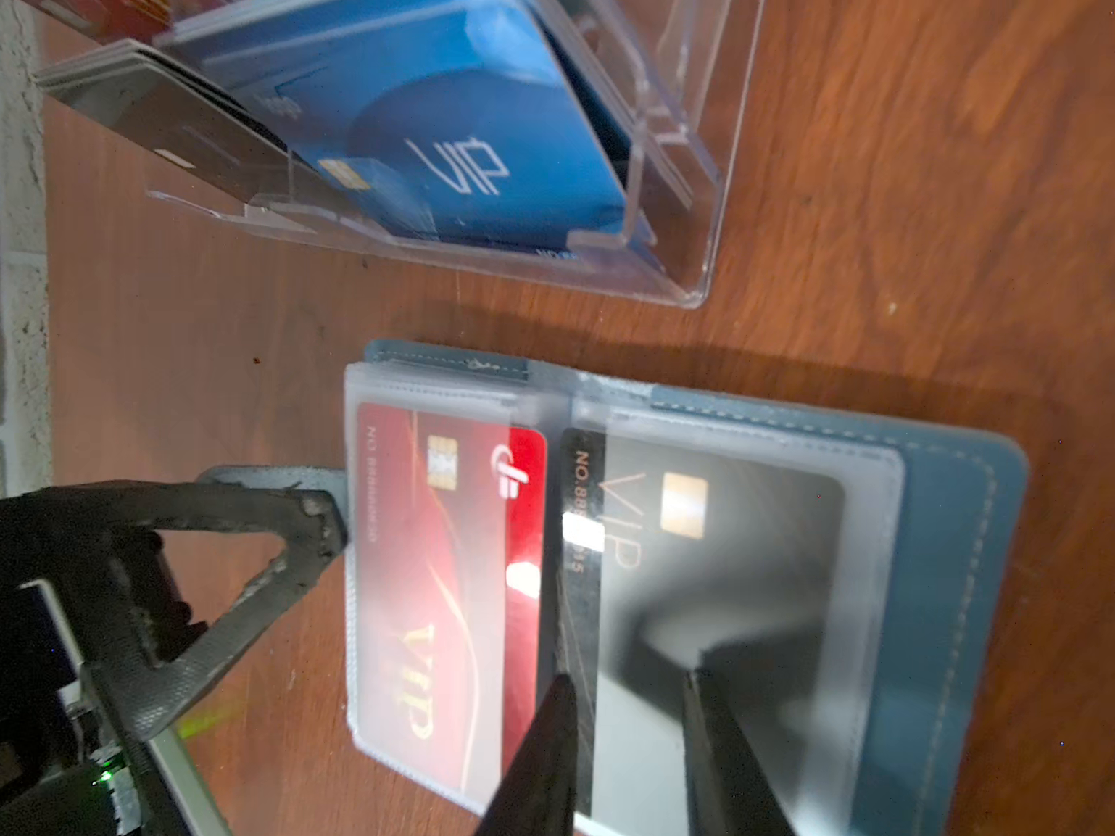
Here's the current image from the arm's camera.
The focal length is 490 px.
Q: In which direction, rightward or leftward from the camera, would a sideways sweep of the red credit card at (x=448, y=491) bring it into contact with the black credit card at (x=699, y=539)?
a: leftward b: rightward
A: b
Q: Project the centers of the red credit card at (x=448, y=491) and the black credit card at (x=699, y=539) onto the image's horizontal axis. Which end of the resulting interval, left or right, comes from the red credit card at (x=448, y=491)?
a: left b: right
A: a
